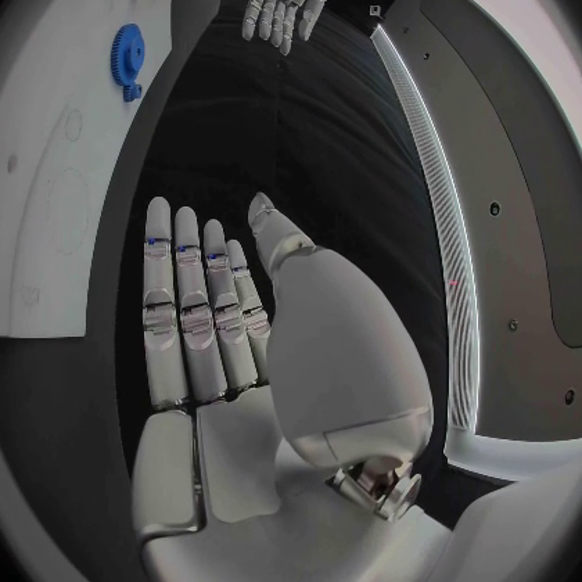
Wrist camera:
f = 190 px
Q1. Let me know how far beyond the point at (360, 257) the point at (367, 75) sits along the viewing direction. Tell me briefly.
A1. My estimate is 39.9 centimetres.

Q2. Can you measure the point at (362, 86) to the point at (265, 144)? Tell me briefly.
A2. It comes to 117.2 centimetres.

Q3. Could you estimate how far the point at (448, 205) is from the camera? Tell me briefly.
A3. That's 110.4 centimetres.

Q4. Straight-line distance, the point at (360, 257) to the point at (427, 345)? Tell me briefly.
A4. approx 68.2 centimetres

